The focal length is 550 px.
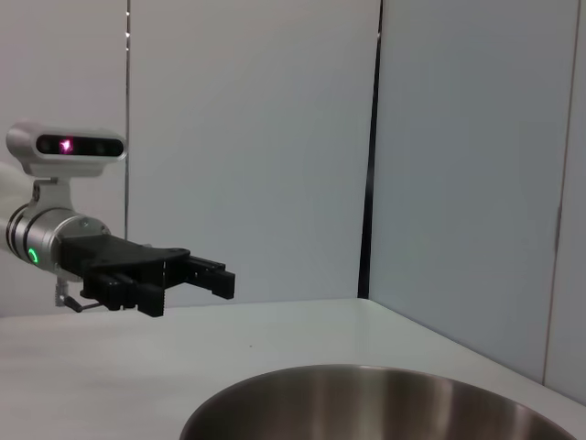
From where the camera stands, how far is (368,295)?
1.016 metres

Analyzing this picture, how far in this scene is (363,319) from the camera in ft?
2.876

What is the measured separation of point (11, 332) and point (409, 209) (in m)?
0.591

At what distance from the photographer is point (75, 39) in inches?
30.13

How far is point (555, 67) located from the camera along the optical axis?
60.9 centimetres

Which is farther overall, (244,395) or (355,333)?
(355,333)

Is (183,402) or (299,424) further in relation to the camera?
(183,402)

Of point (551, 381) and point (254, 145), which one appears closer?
point (551, 381)

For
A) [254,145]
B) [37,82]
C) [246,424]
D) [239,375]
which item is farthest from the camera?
[254,145]

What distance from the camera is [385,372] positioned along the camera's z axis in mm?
406

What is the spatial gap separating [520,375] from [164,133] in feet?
1.923

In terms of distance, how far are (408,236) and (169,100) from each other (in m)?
0.423

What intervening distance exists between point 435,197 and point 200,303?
1.332 feet

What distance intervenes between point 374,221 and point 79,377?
0.561 meters

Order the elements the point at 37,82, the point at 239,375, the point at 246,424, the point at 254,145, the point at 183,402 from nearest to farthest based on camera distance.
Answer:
the point at 246,424 < the point at 183,402 < the point at 239,375 < the point at 37,82 < the point at 254,145

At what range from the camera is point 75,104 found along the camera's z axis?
77.9 centimetres

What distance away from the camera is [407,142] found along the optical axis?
87.7 cm

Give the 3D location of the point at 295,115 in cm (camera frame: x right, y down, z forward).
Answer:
(-0.6, -17.2, 90.6)

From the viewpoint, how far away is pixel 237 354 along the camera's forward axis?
68.6 centimetres

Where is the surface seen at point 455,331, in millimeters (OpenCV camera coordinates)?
(221, 155, 787)

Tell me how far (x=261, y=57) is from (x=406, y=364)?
50.6 centimetres

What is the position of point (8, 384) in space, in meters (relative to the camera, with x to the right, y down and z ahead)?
(-0.291, 0.163, 0.560)

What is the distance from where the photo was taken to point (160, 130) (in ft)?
2.721
